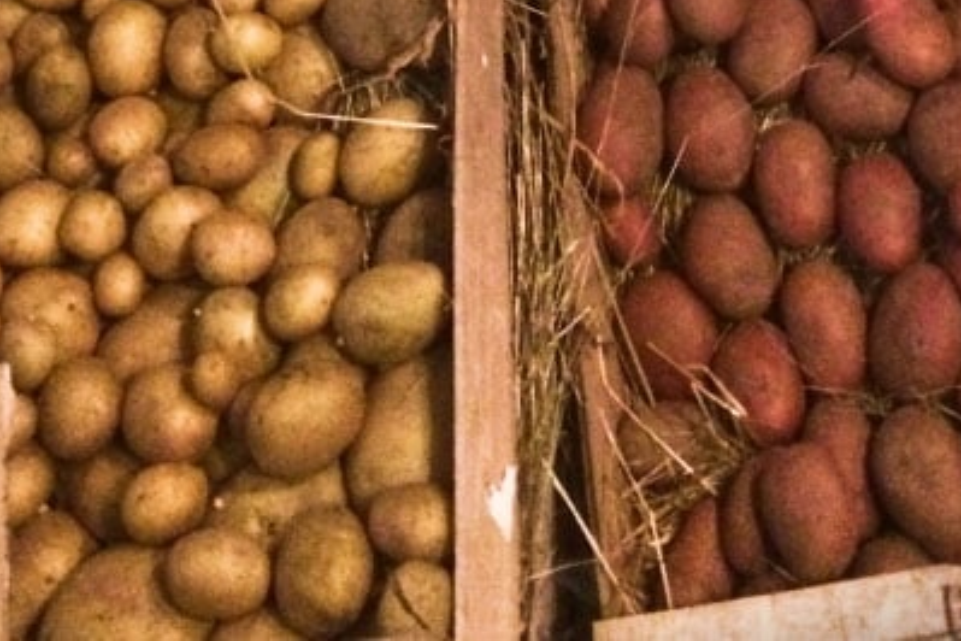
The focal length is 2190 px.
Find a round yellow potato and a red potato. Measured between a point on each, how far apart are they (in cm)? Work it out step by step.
Round yellow potato: at (217, 574), depth ≈ 113.0 cm
Red potato: at (926, 478), depth ≈ 118.9 cm
Offset across the image ≈ 37.2 cm
Depth offset = 118.9 − 113.0 = 5.9 cm
Distance = √(offset across the image² + depth offset²) = √(37.2² + 5.9²) = 37.7 cm
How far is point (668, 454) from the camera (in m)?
1.243
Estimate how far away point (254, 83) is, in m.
1.279
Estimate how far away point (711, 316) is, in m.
1.277
